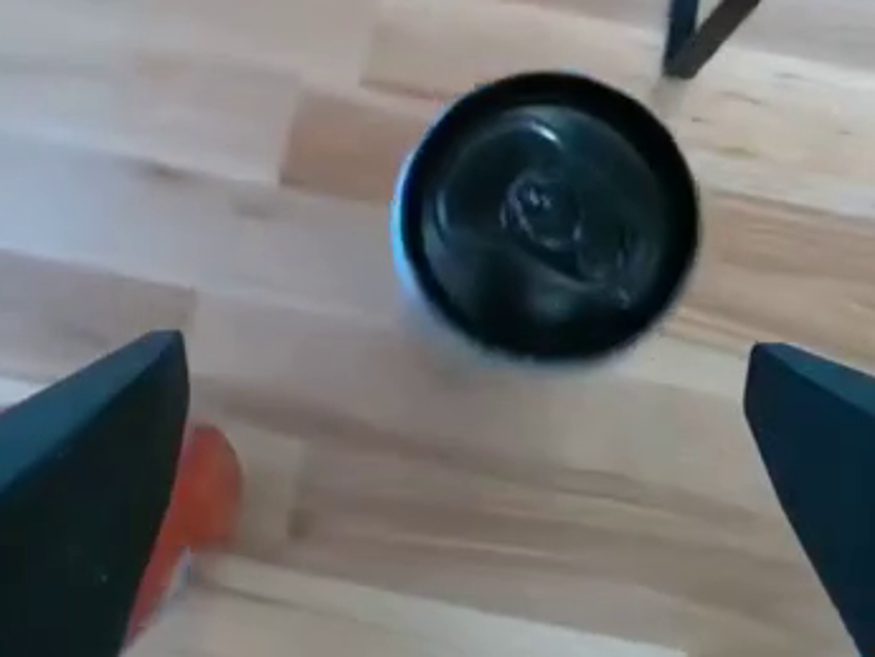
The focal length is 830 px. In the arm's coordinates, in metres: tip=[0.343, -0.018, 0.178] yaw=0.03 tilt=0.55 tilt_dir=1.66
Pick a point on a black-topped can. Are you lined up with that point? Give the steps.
Black-topped can: pixel (513, 239)
Spot straight below the gripper: (459, 381)
Offset right in the image ≈ 0.007 m
Offset up in the image ≈ 0.025 m
Image right, in the arm's axes = (cos(yaw), sin(yaw)) = (cos(0.03), sin(0.03)) = (1.000, 0.030)
Image up, in the arm's axes = (-sin(yaw), cos(yaw)) = (-0.030, 1.000)
Move = offset right * image right + offset up * image up = 0.007 * (1.000, 0.030) + 0.025 * (-0.030, 1.000) = (0.006, 0.025) m
Goal = tip + move = (0.343, -0.018) + (0.006, 0.025) = (0.349, 0.007) m
Distance to move = sqrt(0.006^2 + 0.025^2) = 0.026 m
Lined up (within 0.02 m)? 0.026 >= 0.02, so no
